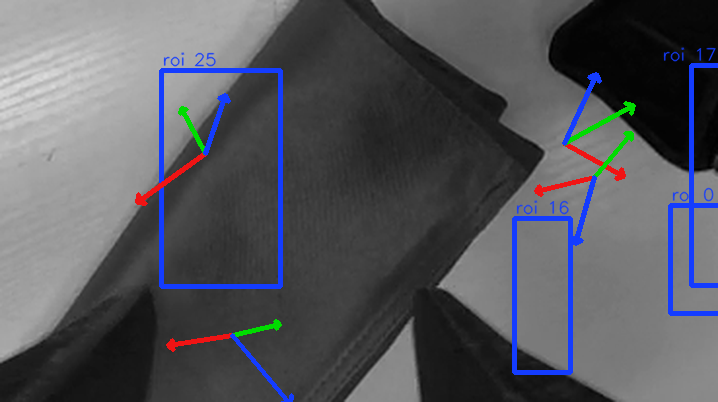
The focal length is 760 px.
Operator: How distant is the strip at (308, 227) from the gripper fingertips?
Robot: 9.7 cm.
